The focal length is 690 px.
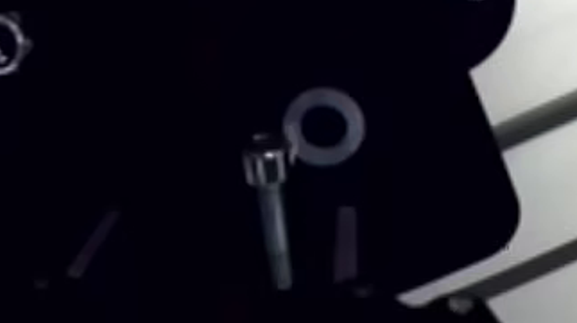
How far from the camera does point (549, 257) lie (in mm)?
221

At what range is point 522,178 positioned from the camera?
0.679 feet

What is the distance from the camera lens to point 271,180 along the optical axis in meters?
0.194

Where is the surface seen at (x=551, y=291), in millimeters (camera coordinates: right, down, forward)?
(90, 45, 223)

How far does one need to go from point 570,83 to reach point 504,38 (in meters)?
0.031

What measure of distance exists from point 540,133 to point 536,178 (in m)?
0.015

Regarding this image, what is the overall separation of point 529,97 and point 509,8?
3.2cm

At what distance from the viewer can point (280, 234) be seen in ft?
0.663

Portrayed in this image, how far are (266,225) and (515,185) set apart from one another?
0.258ft

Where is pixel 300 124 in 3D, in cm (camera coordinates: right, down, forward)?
(0.3, -1.0, 19.4)

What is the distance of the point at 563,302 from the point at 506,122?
7.1 centimetres

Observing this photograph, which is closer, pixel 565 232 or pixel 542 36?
pixel 542 36

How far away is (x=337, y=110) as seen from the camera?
192mm

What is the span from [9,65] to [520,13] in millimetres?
148

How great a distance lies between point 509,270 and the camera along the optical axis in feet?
0.728

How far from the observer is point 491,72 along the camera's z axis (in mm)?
194

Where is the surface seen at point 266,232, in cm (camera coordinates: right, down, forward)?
(-0.7, 2.1, 20.4)

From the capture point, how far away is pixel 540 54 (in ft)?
0.625

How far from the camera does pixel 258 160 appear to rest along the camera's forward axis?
0.192 m
